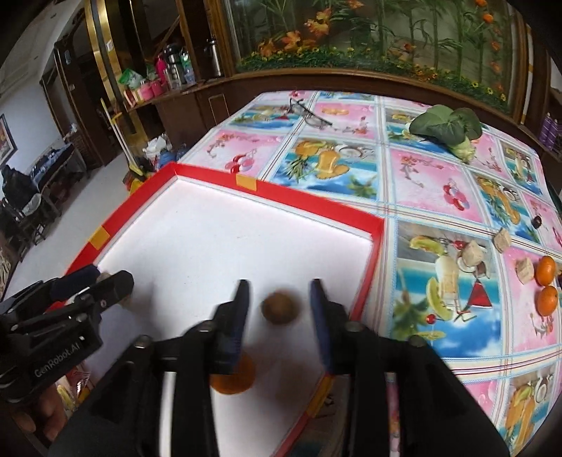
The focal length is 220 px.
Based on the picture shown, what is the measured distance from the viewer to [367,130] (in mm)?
309

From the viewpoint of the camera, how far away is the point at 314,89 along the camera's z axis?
94.8 cm

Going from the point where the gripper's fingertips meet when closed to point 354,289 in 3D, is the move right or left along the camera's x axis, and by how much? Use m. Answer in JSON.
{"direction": "right", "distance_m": 0.053}

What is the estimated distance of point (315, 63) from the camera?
2.829 feet

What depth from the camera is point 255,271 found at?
0.161 meters

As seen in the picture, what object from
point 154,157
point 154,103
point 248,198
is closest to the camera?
point 248,198

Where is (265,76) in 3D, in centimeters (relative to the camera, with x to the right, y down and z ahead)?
(-7.4, -85.2, 96.7)

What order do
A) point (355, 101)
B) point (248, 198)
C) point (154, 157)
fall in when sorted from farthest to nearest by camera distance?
point (154, 157), point (355, 101), point (248, 198)

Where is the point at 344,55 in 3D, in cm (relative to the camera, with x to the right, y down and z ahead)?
(33.9, -91.0, 79.8)

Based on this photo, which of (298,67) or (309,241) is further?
(298,67)

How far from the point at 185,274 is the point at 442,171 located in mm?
324

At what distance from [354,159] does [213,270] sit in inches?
8.33

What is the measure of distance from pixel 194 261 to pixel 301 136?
0.243 meters

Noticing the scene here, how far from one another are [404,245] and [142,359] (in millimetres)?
193

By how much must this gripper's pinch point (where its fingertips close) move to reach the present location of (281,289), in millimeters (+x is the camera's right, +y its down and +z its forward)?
(1, 4, 21)

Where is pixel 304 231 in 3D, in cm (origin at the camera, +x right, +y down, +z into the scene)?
(2.1, 0.0, 18.1)

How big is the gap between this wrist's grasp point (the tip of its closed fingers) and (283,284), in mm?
23

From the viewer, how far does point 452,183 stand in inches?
8.15

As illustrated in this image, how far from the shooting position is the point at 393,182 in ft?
0.714

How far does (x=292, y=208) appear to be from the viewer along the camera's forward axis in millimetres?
194

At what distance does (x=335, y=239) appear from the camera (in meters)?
0.173

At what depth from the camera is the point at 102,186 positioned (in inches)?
76.14

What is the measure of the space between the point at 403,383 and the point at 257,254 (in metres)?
0.139

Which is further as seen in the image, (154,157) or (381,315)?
(154,157)

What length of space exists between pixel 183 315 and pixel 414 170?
0.295m

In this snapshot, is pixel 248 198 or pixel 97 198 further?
pixel 97 198

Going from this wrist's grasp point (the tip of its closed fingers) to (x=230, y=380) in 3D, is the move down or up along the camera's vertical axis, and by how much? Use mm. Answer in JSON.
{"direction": "down", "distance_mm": 42}
